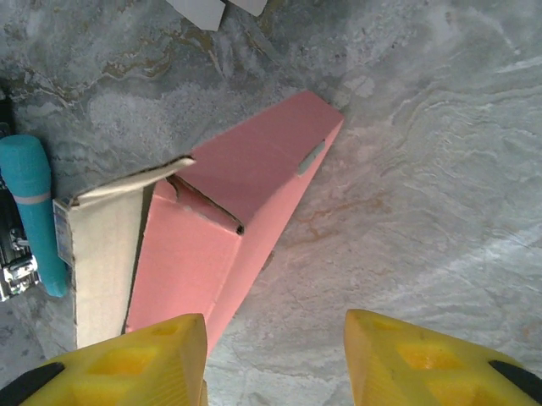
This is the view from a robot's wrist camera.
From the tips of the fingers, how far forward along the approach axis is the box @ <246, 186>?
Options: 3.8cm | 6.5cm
3.8cm
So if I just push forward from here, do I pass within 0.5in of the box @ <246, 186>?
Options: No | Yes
No
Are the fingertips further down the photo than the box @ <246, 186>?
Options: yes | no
yes
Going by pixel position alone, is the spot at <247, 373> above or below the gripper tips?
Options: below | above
below
